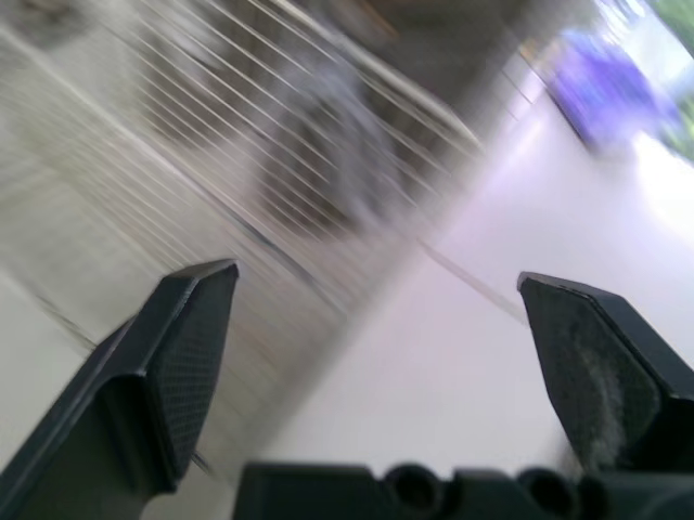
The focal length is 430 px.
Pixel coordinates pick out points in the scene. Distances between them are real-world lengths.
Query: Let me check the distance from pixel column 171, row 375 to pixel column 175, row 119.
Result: approx. 31.4 cm
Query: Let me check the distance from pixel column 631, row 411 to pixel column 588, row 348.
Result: approx. 1.3 cm
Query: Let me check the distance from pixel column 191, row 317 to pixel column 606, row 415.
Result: approx. 7.1 cm
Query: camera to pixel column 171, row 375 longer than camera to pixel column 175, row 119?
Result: nope
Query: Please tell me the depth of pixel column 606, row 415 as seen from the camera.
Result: approx. 6.8 cm
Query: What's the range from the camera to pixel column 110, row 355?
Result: approx. 6.0 cm
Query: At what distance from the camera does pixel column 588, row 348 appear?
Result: approx. 7.4 cm
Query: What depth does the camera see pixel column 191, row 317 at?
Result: approx. 7.1 cm
